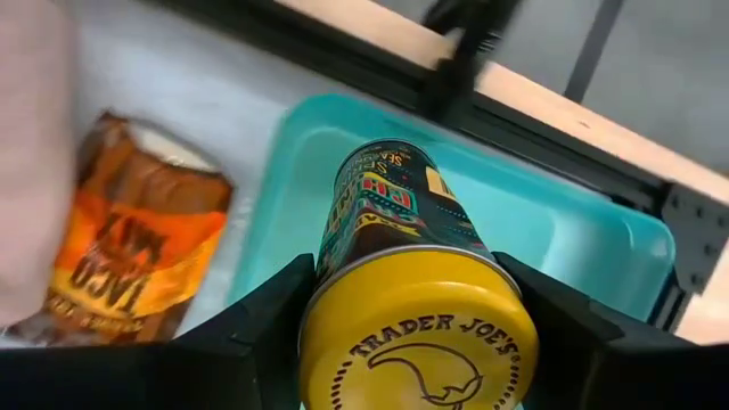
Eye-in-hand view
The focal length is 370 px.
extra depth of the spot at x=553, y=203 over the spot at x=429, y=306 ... 16cm
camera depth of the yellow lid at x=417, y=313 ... 7cm
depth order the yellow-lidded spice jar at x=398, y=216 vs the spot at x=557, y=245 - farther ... the spot at x=557, y=245
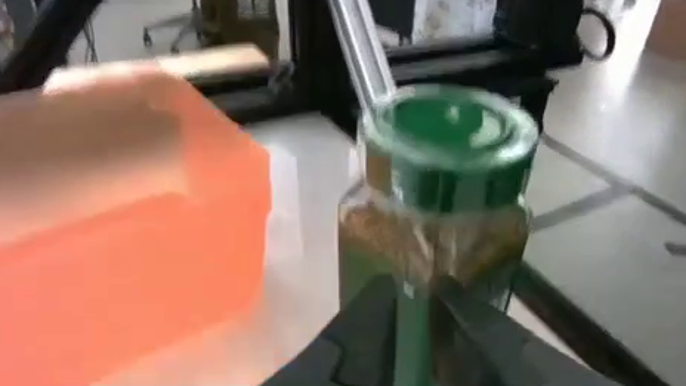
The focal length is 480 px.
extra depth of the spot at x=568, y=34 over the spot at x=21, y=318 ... 31cm
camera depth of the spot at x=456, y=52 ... 46cm
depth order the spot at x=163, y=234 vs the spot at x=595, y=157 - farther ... the spot at x=595, y=157
